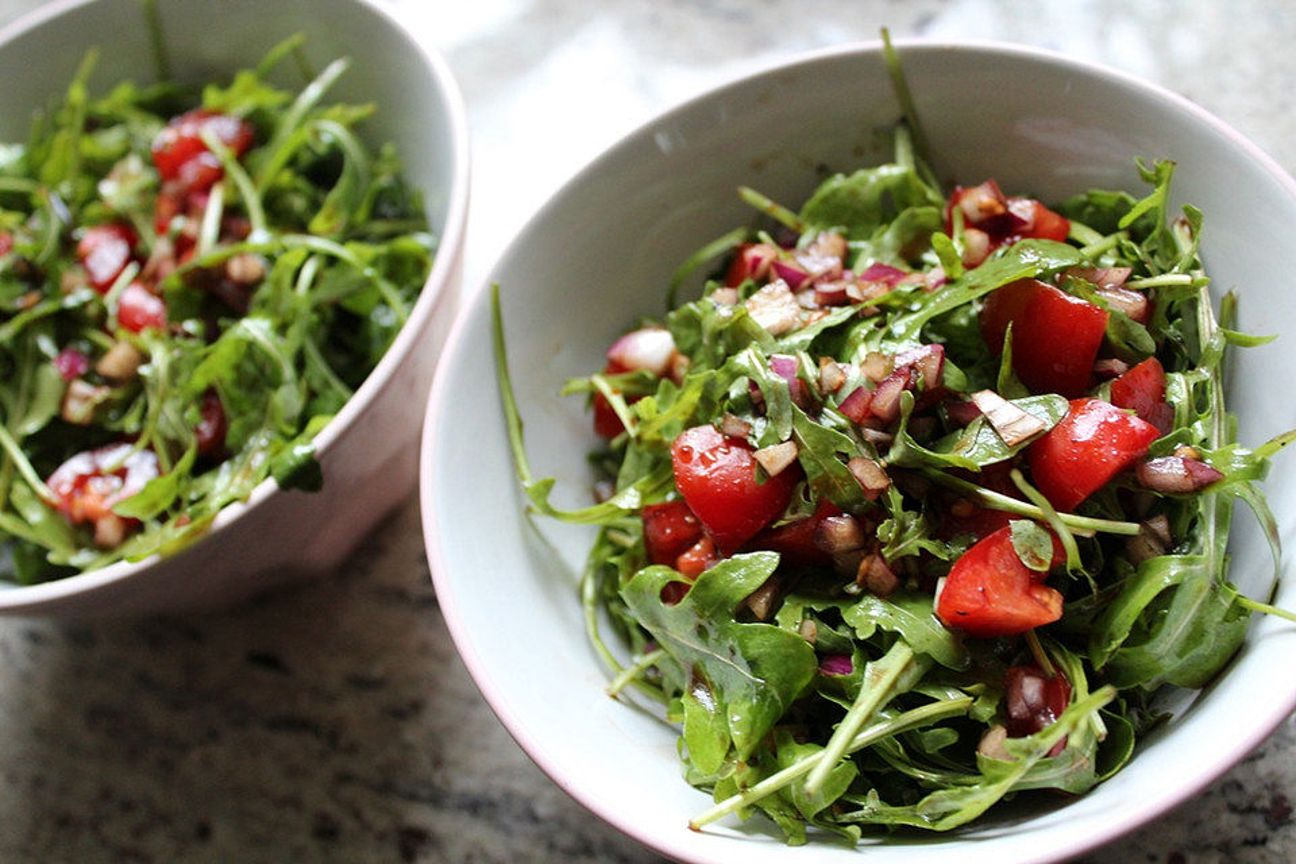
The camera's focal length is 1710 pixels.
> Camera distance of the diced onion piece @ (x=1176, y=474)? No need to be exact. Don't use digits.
twelve inches
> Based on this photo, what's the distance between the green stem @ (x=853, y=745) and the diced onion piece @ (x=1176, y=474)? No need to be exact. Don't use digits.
three inches
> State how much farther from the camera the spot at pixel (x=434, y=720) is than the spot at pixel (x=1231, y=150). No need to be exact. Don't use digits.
three inches
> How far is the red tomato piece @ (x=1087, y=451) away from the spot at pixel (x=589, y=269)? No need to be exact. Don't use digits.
five inches
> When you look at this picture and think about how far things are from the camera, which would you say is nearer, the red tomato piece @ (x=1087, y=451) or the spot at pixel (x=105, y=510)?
the red tomato piece @ (x=1087, y=451)
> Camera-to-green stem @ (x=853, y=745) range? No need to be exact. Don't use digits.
twelve inches
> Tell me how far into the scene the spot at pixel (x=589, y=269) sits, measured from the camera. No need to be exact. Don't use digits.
fifteen inches
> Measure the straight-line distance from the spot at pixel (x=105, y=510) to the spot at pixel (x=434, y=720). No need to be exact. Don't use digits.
three inches
